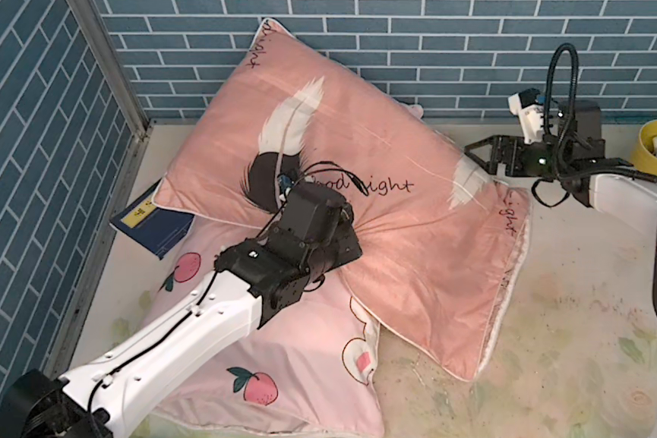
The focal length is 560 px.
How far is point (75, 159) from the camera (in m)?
1.017
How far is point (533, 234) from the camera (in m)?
1.044
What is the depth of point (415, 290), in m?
0.842
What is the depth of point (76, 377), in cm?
44.2
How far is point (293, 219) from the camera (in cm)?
62.6
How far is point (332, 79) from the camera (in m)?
1.015
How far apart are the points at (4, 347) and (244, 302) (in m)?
0.529
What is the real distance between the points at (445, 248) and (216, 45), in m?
0.608
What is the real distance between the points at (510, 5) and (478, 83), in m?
0.201
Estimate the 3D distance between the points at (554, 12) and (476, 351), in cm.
63.9
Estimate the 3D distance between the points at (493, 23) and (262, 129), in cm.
48.4
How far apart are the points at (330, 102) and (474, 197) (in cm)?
30.1
